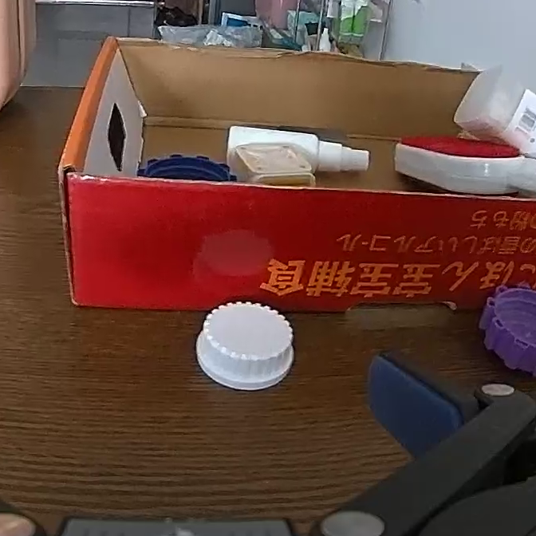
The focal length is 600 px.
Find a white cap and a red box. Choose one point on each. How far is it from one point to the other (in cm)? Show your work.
White cap: pixel (246, 344), depth ≈ 23.5 cm
Red box: pixel (344, 261), depth ≈ 25.9 cm
Gap in the image plane ≈ 5.6 cm
Depth gap = 25.9 - 23.5 = 2.4 cm
Straight-line distance = √(gap in the image plane² + depth gap²) = √(5.6² + 2.4²) = 6.1 cm
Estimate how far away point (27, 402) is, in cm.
22.2
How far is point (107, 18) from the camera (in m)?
4.057
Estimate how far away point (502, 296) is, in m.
0.261
